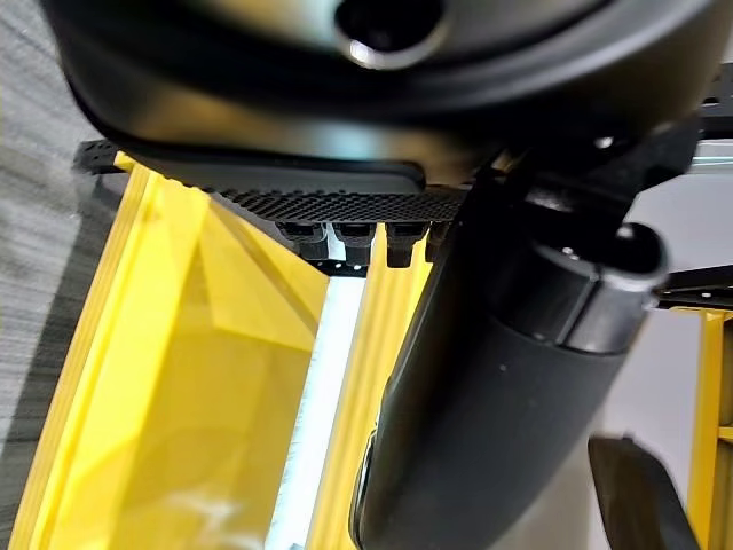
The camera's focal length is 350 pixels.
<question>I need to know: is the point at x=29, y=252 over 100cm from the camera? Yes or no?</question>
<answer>No.</answer>
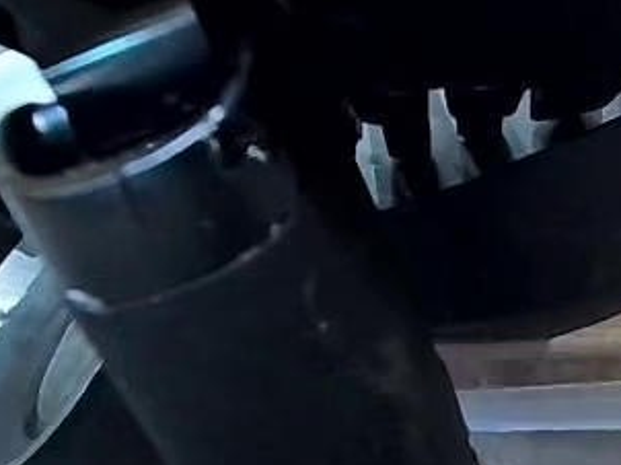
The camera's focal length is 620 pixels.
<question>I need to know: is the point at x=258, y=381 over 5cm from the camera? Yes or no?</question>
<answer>Yes.</answer>
